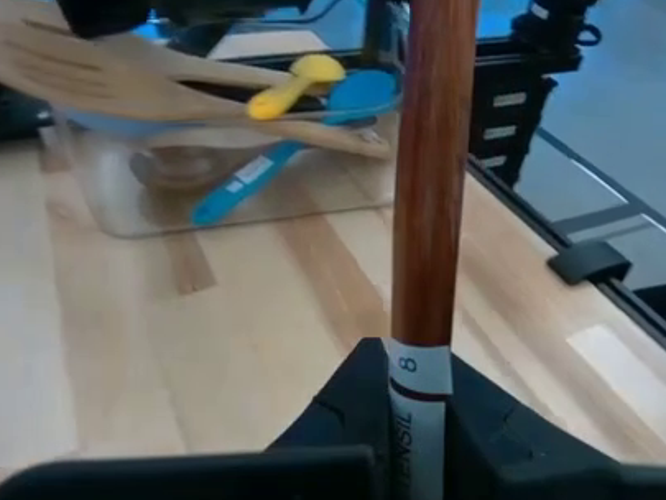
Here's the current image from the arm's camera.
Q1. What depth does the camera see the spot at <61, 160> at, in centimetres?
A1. around 42.0 centimetres

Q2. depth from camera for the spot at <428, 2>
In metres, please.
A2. around 0.068 metres

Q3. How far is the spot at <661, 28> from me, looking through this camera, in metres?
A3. around 3.802 metres

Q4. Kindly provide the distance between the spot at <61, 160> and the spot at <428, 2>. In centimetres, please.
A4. around 41.6 centimetres

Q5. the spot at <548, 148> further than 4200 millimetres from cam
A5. no

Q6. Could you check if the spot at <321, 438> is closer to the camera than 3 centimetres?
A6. no

